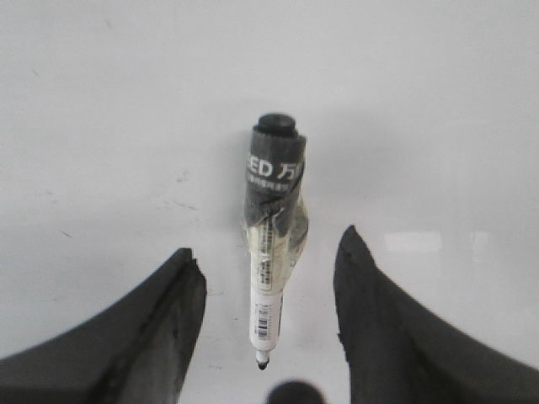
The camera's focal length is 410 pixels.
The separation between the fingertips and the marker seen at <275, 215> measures 4.0 centimetres.
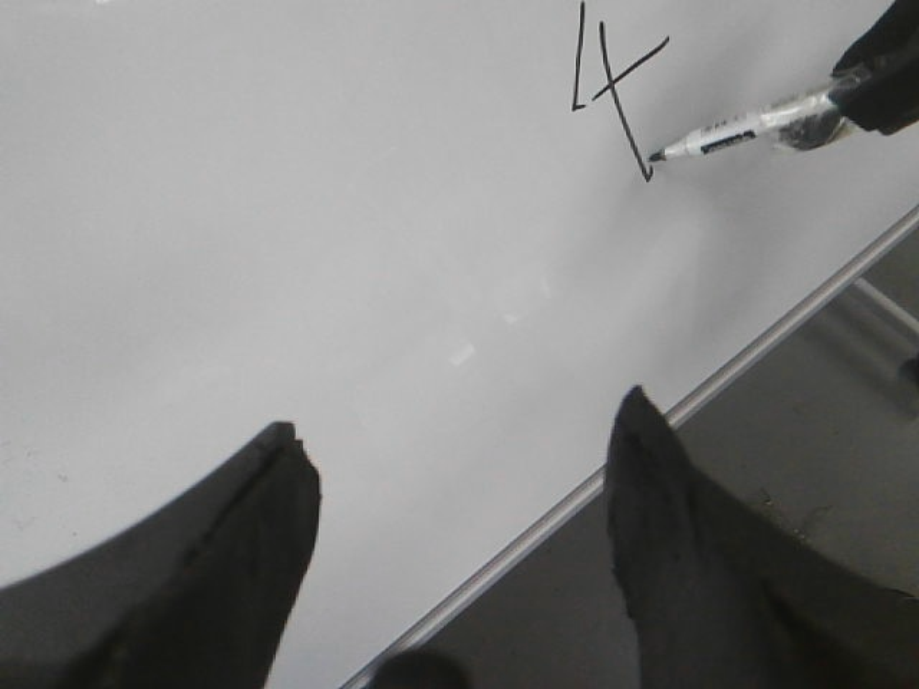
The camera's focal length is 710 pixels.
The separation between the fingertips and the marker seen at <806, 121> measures 31.8 centimetres.
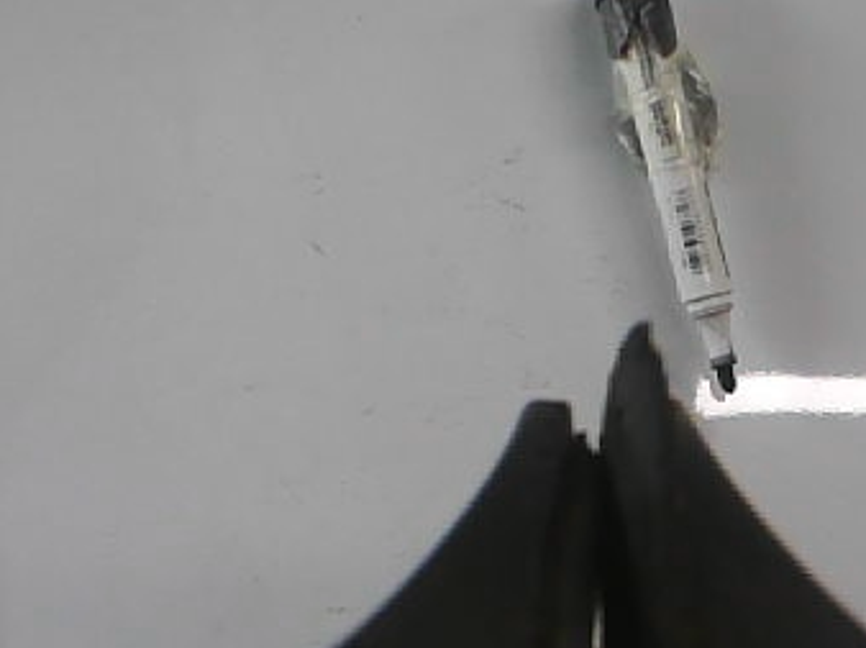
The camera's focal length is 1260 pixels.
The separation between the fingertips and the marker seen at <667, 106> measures 23.6 centimetres.
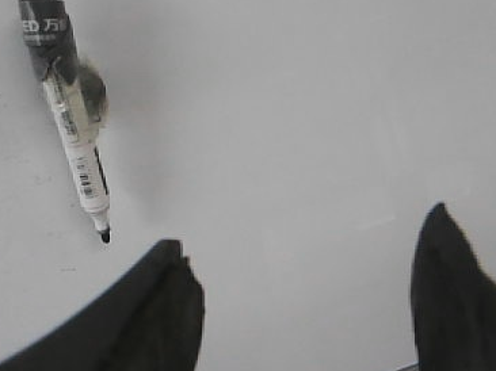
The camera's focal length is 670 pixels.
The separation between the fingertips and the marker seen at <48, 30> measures 22.9 centimetres.
